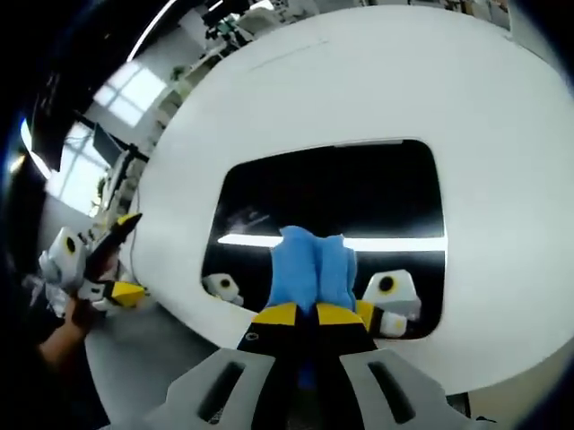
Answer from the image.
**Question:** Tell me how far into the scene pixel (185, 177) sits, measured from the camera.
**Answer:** Approximately 12.2 inches.

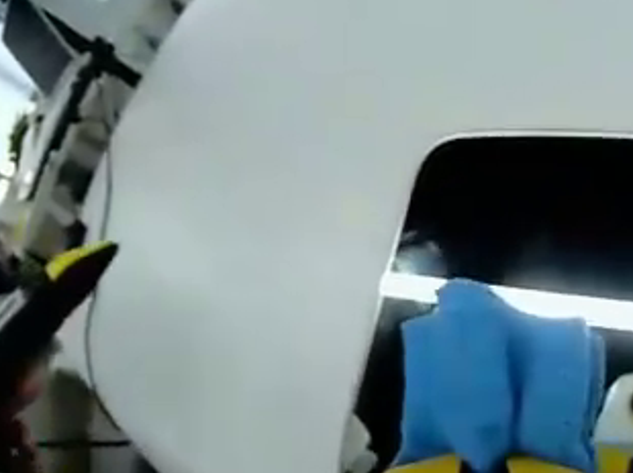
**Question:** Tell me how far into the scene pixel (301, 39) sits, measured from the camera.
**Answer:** Approximately 12.3 inches.

